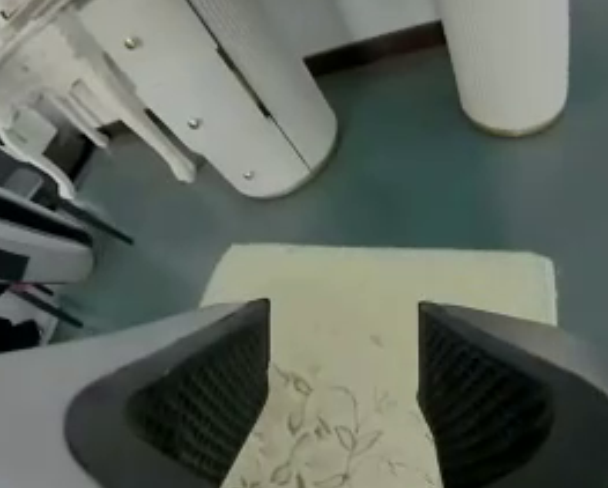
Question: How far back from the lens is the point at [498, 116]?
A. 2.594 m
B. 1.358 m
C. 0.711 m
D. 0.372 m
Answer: C

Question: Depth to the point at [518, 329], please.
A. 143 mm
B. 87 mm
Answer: B

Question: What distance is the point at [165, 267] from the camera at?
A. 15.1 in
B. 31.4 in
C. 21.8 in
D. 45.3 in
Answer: D

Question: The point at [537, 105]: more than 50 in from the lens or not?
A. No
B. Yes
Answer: A

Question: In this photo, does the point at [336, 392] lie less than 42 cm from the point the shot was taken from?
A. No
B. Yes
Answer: B

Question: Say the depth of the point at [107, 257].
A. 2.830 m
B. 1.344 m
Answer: B

